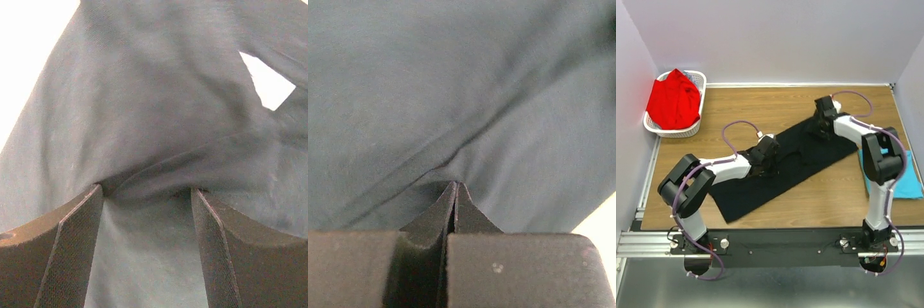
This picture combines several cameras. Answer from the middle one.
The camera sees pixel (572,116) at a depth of 16.6 cm.
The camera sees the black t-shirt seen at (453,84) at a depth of 13.3 cm.
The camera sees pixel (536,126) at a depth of 15.9 cm.
